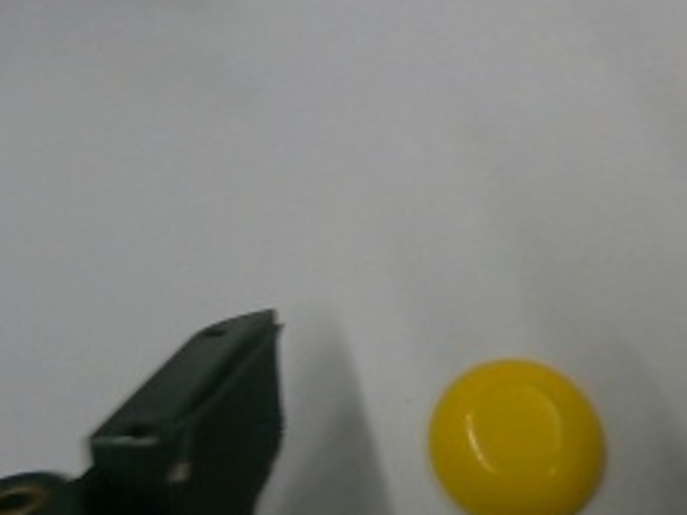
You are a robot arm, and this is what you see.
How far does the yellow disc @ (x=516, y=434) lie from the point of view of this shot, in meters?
0.109m
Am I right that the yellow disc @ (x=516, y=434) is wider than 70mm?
No
